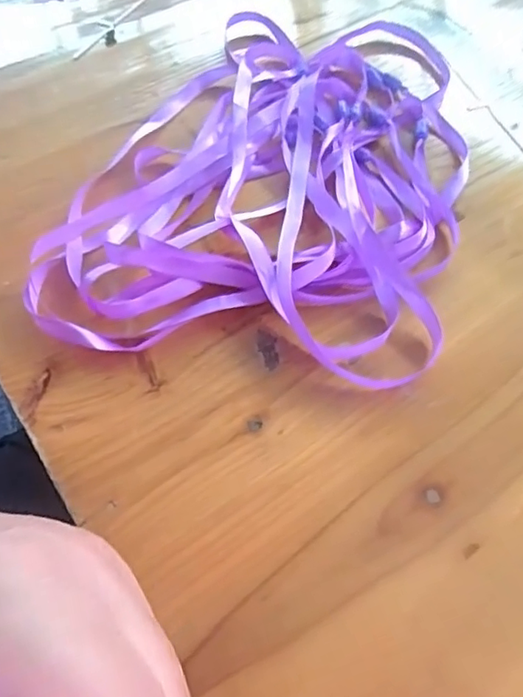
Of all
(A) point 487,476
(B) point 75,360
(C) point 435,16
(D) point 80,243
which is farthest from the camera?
(C) point 435,16

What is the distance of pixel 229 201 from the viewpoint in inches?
13.14

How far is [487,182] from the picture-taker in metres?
0.349

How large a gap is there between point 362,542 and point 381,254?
0.146 meters

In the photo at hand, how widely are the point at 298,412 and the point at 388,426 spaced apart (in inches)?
1.67

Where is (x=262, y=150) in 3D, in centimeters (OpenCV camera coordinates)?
(0.0, -12.5, 35.7)

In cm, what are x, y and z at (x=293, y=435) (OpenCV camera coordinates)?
(1.5, 4.0, 26.6)

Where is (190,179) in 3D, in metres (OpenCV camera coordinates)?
(-0.043, -0.102, 0.340)

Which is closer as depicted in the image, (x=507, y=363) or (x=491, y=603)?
(x=491, y=603)

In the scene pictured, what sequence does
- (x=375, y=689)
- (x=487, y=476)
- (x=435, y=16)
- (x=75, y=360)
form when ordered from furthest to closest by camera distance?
(x=435, y=16), (x=75, y=360), (x=487, y=476), (x=375, y=689)

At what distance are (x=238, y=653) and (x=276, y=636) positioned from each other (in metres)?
0.016

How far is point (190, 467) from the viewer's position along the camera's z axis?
0.842ft

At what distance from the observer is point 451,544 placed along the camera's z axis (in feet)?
0.790

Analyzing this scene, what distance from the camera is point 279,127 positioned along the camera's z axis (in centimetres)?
36.0

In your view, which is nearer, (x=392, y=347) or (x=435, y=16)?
(x=392, y=347)

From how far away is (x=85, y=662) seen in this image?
0.340 feet

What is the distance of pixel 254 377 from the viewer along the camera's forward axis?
0.280 meters

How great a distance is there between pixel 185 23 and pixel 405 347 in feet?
1.160

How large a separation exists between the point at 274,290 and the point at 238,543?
124mm

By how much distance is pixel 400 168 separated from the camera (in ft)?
1.164

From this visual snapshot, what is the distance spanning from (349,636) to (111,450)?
5.02 inches

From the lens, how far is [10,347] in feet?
0.937

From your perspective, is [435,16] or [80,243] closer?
[80,243]
